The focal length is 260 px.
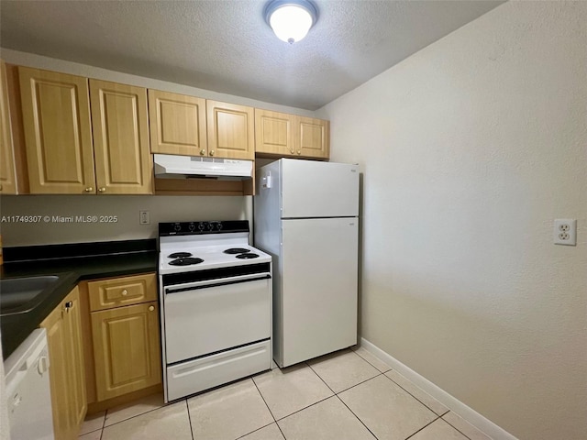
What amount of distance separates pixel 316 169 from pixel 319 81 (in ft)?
2.54

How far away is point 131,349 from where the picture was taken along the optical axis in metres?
1.67

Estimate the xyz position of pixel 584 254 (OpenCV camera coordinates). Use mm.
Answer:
(1282, 151, 1148)

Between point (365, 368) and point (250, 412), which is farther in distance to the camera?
point (365, 368)

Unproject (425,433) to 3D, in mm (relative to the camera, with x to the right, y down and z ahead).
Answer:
(760, 1232, 1507)

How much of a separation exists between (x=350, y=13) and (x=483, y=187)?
1.21 meters

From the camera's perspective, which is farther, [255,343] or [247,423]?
[255,343]

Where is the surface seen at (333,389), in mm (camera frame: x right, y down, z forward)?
(285, 1207, 1860)

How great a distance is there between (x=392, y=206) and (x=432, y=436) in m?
1.45

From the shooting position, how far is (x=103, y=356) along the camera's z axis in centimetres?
160

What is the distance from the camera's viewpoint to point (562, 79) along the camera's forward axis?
46.5 inches

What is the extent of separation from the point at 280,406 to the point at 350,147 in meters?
2.10

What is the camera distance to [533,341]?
1.31 m

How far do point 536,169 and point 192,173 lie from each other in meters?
2.04

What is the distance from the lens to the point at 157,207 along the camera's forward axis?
2.24 meters

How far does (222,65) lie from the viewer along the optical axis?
1929mm

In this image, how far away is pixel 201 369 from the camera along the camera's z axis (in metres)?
1.78

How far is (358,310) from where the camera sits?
2.41 meters

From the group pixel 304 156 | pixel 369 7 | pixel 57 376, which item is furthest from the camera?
pixel 304 156

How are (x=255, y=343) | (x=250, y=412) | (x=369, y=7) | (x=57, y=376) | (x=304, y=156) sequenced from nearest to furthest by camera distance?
1. (x=57, y=376)
2. (x=369, y=7)
3. (x=250, y=412)
4. (x=255, y=343)
5. (x=304, y=156)

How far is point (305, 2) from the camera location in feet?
4.28

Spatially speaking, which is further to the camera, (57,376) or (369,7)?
(369,7)

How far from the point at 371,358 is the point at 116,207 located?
8.03 feet
